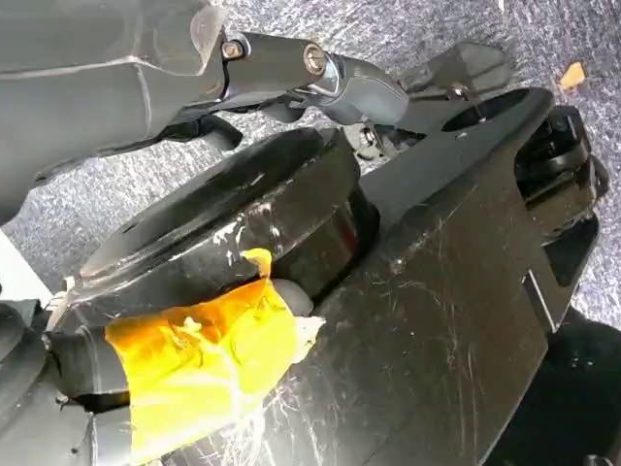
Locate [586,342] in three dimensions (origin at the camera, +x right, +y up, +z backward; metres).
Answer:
(0.190, -0.076, -0.293)

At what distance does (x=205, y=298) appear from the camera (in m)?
0.110

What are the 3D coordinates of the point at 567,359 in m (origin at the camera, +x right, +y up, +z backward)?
(0.175, -0.087, -0.290)

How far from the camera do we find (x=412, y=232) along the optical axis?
0.141m

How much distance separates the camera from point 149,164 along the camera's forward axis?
0.766m

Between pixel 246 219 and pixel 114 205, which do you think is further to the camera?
pixel 114 205

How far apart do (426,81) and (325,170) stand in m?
0.472

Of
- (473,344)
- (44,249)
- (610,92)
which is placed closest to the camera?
(473,344)

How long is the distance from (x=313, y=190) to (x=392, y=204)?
1.96 inches

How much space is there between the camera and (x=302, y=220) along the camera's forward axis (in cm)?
12.0

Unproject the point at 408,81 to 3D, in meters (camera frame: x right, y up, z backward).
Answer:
(0.127, 0.199, -0.551)

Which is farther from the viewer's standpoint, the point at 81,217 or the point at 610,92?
the point at 81,217

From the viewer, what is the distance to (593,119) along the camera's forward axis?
1.671 ft

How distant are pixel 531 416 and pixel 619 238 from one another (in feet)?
1.356

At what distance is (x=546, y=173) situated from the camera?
0.677ft

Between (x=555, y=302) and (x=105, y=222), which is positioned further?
(x=105, y=222)

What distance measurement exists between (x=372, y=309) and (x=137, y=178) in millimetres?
764

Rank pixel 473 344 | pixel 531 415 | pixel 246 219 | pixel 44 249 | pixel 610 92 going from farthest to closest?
pixel 44 249, pixel 610 92, pixel 531 415, pixel 473 344, pixel 246 219

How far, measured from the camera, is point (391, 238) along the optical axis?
13.9cm

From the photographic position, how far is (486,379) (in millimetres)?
157

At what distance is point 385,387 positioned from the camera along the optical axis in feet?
0.428

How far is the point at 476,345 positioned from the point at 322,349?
0.221 feet

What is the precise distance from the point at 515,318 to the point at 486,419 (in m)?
0.041
